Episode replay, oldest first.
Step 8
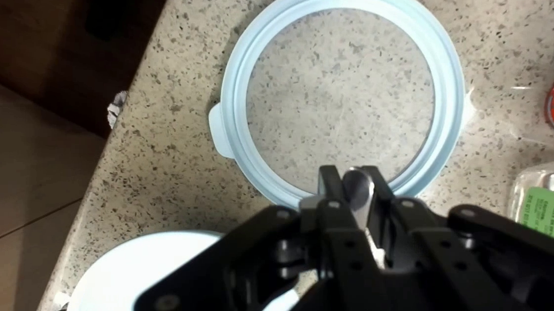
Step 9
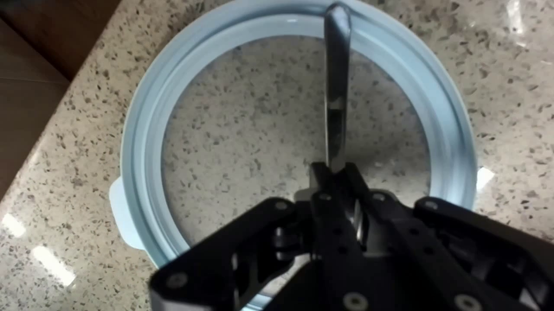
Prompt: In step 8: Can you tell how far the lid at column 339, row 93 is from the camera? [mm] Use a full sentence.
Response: The range from the camera to the lid at column 339, row 93 is 294 mm.

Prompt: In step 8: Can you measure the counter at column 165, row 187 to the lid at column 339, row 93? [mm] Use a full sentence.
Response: In the real scene, the counter at column 165, row 187 and the lid at column 339, row 93 are separated by 172 mm, point to point.

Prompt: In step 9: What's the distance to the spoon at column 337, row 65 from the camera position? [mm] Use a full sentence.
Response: The camera is separated from the spoon at column 337, row 65 by 140 mm.

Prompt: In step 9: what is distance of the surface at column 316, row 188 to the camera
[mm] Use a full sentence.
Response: Along the camera's viewing axis, the surface at column 316, row 188 is 144 mm out.

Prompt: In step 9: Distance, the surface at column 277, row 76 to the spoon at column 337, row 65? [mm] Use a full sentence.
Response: The direct distance between the surface at column 277, row 76 and the spoon at column 337, row 65 works out to 45 mm.

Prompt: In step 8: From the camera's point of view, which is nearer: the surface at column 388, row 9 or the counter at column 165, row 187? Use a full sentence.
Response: Weighing the surface at column 388, row 9 against the counter at column 165, row 187 for camera distance, the nearer is the surface at column 388, row 9.

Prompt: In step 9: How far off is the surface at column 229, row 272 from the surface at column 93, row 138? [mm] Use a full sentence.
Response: From the surface at column 93, row 138 to the surface at column 229, row 272 it is 164 mm.

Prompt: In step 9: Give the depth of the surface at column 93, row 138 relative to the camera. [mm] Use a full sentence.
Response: The estimated depth of the surface at column 93, row 138 from the camera is 206 mm.

